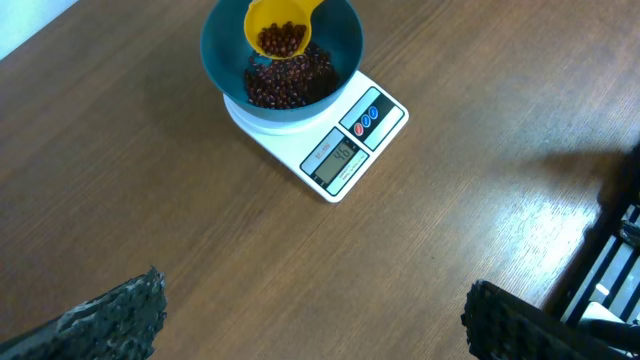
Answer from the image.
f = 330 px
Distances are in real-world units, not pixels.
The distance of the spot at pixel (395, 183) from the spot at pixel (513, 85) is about 21.9 cm.
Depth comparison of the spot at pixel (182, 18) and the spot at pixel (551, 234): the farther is the spot at pixel (182, 18).
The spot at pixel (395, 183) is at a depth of 40.0 cm.
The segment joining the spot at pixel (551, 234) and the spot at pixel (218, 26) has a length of 45.4 cm.
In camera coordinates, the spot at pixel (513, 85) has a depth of 43.7 cm.
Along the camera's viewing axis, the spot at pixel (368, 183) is 40.0 cm out.
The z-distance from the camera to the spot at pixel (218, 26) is 35.1 cm.
